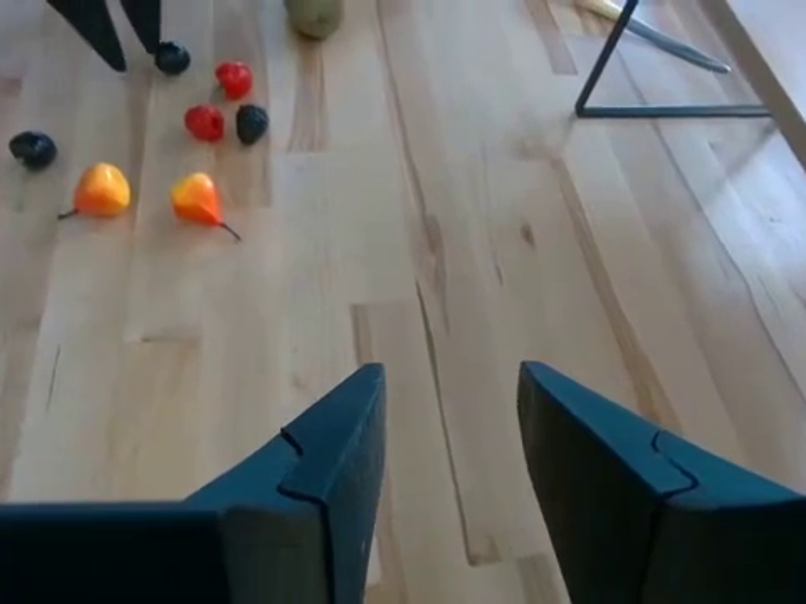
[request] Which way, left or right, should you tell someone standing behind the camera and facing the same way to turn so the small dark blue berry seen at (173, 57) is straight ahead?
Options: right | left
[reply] left
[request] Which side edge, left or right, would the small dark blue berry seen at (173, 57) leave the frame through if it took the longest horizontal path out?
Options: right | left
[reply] right
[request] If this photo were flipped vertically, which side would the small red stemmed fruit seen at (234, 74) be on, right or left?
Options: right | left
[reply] left
